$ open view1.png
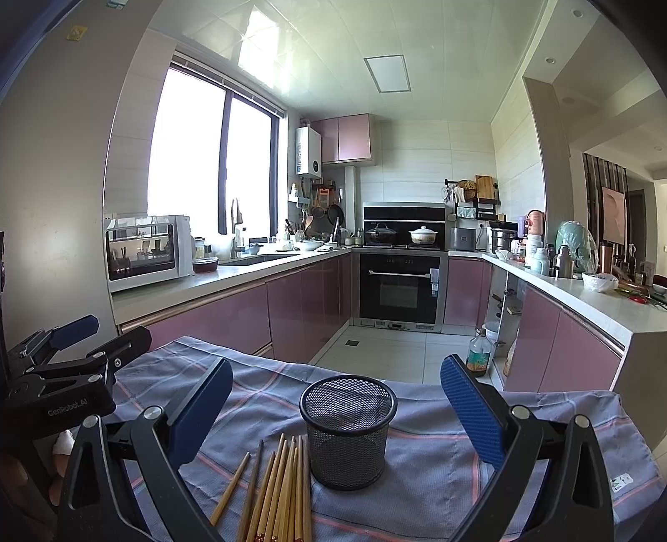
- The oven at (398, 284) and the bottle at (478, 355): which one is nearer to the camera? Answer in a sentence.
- Between the oven at (398, 284) and the bottle at (478, 355), the one more in the foreground is the bottle.
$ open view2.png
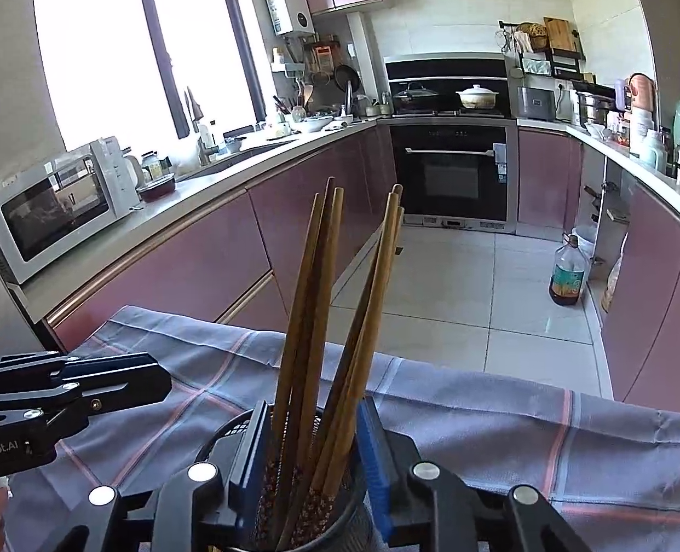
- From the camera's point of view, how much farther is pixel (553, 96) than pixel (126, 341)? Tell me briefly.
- The extra depth of pixel (553, 96) over pixel (126, 341) is 1.18 m.
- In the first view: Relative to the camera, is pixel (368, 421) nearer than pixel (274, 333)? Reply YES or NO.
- YES
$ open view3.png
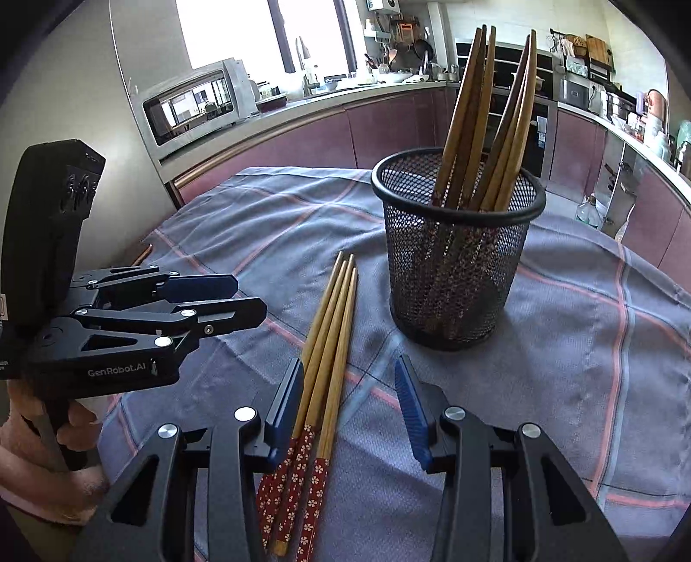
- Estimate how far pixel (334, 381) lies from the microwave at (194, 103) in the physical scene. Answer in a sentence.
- The distance from the microwave at (194, 103) to pixel (334, 381) is 0.90 m.
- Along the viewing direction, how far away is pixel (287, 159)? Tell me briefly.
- Looking through the camera, pixel (287, 159) is about 0.74 m away.
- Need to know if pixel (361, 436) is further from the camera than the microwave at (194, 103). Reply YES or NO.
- NO
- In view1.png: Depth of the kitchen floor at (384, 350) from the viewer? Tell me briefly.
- The kitchen floor at (384, 350) sits 2.04 m from the camera.
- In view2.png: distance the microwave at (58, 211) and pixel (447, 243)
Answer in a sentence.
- Pixel (447, 243) lies at a distance from the microwave at (58, 211) of about 2.02 m.
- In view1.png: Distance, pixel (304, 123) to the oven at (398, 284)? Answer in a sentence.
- The distance of pixel (304, 123) from the oven at (398, 284) is about 1.99 m.
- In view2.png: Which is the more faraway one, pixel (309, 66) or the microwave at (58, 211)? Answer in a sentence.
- Between pixel (309, 66) and the microwave at (58, 211), the more distant from the lens is pixel (309, 66).
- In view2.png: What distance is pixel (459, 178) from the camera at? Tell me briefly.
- The depth of pixel (459, 178) is 2.06 m.
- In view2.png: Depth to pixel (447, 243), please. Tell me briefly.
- The distance between the lens and pixel (447, 243) is 2.09 m.
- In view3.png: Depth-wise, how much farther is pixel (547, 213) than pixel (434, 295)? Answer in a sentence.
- Relative to the camera, pixel (547, 213) is deeper than pixel (434, 295) by 0.08 m.
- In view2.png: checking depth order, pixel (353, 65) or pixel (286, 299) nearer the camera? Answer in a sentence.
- Of pixel (353, 65) and pixel (286, 299), the lower depth value goes to pixel (286, 299).
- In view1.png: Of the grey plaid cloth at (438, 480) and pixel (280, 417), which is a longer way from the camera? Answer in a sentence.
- Between the grey plaid cloth at (438, 480) and pixel (280, 417), the one lying at greater depth is pixel (280, 417).
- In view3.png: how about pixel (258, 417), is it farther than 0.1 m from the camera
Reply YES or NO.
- NO
